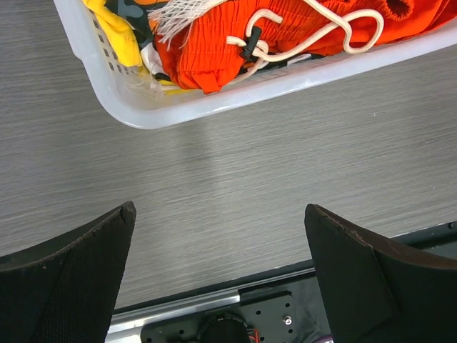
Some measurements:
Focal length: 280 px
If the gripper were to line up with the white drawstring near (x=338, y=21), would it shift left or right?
right
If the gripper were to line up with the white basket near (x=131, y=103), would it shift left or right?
left
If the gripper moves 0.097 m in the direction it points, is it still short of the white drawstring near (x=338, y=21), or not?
yep
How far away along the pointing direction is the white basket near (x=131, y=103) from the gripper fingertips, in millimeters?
92
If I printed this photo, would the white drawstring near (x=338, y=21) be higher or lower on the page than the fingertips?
higher
